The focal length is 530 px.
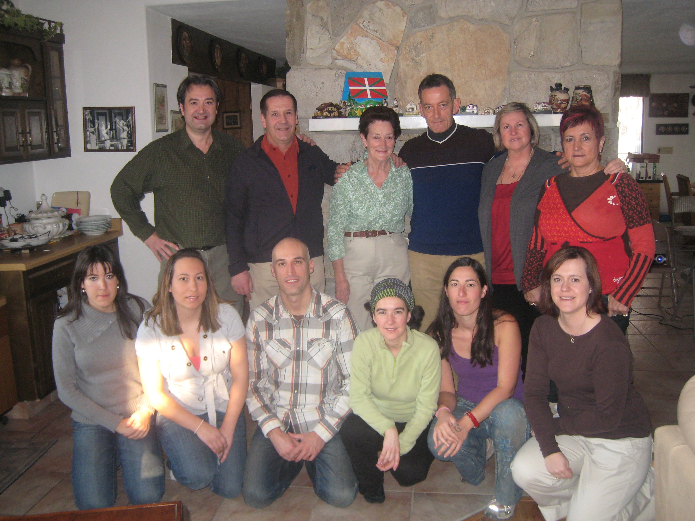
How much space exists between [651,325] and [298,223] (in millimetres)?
3138

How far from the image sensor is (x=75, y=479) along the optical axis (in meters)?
1.89

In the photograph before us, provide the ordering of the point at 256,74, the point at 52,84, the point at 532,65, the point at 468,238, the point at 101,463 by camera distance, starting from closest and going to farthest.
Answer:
1. the point at 101,463
2. the point at 468,238
3. the point at 532,65
4. the point at 52,84
5. the point at 256,74

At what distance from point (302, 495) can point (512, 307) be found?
1152 mm

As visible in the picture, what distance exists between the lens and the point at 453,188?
2.31 meters

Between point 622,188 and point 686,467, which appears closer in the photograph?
point 686,467

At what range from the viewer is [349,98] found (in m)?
2.94

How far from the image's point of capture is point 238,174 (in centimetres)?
239

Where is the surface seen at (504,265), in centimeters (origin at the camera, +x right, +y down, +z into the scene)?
(68, 2, 228)

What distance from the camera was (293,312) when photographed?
6.63 ft

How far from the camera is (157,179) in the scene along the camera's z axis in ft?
8.05

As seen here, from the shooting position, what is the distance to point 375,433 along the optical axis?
197cm

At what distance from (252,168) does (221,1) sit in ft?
5.47

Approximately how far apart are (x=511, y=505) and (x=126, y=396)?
1.48 meters

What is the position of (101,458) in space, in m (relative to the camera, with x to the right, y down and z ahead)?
(-0.90, 0.72, 1.93)

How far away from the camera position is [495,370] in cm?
201

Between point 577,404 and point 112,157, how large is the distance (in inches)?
129

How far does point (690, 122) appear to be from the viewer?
29.7 ft

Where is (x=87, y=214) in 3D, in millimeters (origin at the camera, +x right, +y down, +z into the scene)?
(-1832, -323, 3723)

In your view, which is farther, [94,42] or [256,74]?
[256,74]

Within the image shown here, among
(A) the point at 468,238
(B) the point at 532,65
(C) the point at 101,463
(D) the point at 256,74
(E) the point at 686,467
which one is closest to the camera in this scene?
(E) the point at 686,467

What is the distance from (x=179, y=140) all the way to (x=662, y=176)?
6.85m

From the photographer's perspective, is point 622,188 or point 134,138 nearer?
point 622,188
